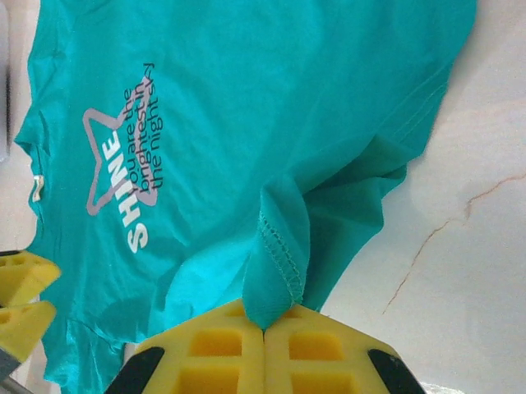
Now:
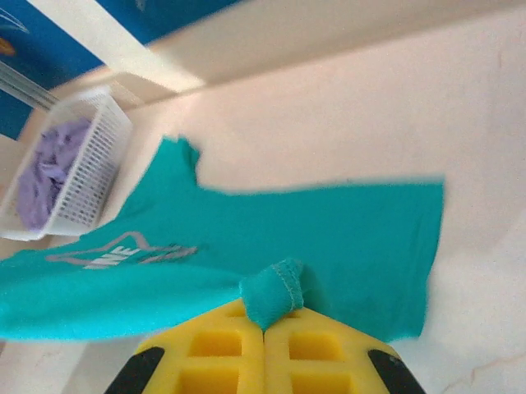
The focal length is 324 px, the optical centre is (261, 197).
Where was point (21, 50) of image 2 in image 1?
out of view
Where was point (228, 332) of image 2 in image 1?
on the gripper
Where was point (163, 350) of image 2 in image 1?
on the gripper
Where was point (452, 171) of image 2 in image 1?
out of view
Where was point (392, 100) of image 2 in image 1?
out of view
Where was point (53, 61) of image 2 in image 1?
out of view
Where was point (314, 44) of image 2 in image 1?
out of view
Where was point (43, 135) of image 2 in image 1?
out of view
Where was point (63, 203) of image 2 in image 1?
out of view
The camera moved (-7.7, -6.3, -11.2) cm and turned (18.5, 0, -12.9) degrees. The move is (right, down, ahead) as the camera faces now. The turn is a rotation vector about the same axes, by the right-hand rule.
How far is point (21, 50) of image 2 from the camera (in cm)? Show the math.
Match in image 1: out of view, so can't triangulate
Estimated depth ≈ 67.7 cm
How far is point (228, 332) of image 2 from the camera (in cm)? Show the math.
Match in image 1: it moves with the camera, so can't triangulate
Estimated depth ≈ 7.1 cm
